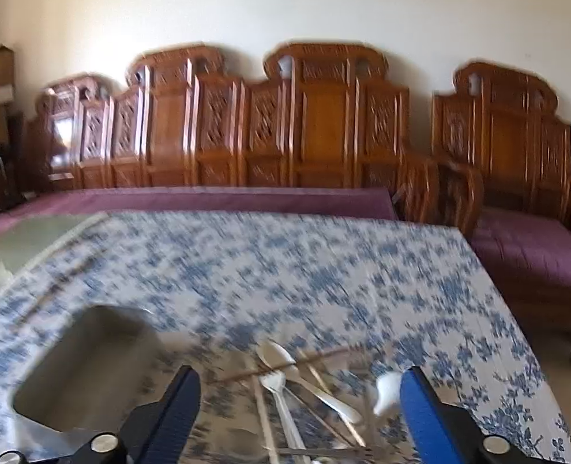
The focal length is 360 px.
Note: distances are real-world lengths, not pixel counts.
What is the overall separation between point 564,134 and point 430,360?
149.7cm

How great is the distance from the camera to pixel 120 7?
1.46 metres

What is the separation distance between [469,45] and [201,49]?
1.19m

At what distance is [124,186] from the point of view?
164.4 cm

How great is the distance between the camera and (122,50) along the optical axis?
1541 mm

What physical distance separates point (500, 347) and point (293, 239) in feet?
1.52

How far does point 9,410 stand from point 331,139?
1.39 m

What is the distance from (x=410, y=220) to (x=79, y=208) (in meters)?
1.36

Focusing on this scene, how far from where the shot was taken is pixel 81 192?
1633 millimetres

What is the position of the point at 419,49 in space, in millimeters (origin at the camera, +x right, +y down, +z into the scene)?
(558, -810, 1323)

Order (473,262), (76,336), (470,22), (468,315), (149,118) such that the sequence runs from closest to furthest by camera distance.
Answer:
(76,336), (468,315), (473,262), (470,22), (149,118)

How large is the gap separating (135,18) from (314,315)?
1771 mm

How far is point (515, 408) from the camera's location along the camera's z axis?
319mm

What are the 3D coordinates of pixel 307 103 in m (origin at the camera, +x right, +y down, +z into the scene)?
(0.089, -0.549, 1.437)

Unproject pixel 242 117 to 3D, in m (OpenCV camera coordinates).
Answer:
(-0.188, -0.503, 1.492)

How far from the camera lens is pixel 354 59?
1358mm

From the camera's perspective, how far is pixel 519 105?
4.103 feet

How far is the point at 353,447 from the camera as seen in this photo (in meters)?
0.30

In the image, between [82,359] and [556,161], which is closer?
[82,359]

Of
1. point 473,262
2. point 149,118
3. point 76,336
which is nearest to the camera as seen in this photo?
point 76,336

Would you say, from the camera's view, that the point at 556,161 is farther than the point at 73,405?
Yes

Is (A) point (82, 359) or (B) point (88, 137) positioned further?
(B) point (88, 137)

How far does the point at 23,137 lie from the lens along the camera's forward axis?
1723 millimetres
